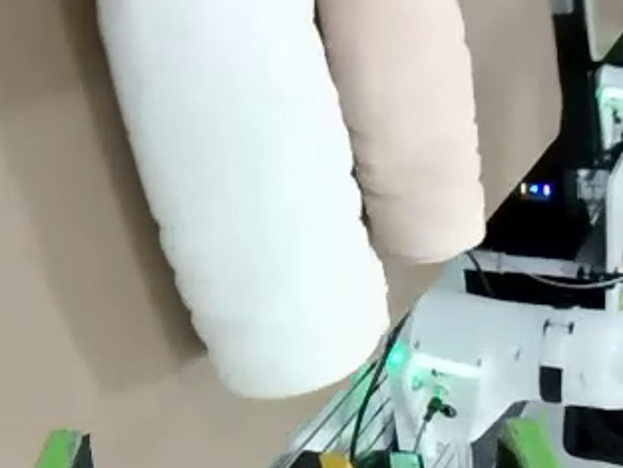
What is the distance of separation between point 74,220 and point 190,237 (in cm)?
4.5

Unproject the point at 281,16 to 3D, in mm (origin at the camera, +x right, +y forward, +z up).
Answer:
(-10, 248, 77)

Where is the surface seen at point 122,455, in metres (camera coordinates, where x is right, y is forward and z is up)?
(-0.080, 0.290, -0.094)

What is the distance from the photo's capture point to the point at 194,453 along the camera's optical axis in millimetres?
327

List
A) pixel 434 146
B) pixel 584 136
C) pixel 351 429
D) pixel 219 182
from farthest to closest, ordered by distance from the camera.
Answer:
1. pixel 584 136
2. pixel 351 429
3. pixel 434 146
4. pixel 219 182

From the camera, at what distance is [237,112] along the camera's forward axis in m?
0.25

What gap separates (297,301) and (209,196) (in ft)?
0.18

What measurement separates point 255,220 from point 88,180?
6.8cm

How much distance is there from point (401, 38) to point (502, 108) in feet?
1.07

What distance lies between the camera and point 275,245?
26.7 cm

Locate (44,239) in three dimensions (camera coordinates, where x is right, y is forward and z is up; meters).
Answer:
(-0.099, 0.255, -0.002)

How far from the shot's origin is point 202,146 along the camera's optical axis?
0.25m

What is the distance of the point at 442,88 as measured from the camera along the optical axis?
0.38 metres

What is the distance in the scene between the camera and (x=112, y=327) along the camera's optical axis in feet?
0.93

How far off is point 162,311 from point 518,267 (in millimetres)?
1823

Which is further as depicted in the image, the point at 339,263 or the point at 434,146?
the point at 434,146

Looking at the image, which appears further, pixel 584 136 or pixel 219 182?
pixel 584 136

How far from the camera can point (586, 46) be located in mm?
1620

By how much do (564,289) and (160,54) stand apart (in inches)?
74.00

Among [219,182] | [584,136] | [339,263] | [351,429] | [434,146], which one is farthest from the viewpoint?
[584,136]

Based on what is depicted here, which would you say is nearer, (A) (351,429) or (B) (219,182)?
(B) (219,182)

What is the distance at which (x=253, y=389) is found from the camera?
0.30 m

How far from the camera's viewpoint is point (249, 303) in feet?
0.91
